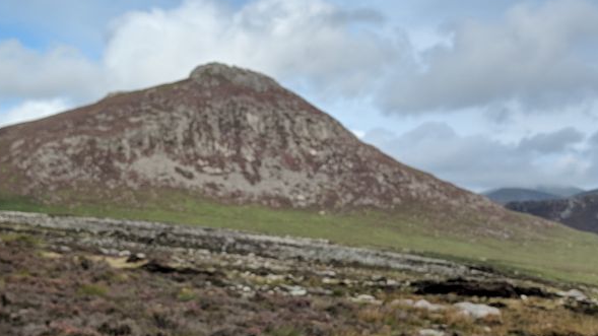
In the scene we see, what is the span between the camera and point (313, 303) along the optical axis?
20409mm

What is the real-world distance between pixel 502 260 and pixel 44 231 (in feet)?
180

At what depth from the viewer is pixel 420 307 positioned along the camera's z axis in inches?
803

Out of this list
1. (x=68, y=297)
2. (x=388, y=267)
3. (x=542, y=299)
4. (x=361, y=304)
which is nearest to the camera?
(x=68, y=297)

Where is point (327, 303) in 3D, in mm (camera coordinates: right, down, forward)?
(941, 4748, 20593)

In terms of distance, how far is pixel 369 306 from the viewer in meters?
20.4

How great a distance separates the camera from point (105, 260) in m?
26.5

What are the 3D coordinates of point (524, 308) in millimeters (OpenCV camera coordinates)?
(8272, 5301, 22667)

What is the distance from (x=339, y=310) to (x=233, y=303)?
3.55 metres

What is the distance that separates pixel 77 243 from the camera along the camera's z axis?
35918mm

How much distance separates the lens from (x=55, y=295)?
647 inches

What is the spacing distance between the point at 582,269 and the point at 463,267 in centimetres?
2335

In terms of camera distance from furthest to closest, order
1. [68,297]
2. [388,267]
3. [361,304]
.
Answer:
[388,267], [361,304], [68,297]

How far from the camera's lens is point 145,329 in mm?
13417

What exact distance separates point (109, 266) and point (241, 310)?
8.89 m

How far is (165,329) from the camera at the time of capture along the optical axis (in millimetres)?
13850

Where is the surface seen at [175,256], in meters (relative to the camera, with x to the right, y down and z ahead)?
(-7.51, 5.41, 35.26)

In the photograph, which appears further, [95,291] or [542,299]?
[542,299]

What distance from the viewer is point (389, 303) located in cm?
2156

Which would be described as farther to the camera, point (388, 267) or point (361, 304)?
point (388, 267)

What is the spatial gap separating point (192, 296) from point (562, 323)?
1143 centimetres

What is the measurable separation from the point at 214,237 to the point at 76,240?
20672mm
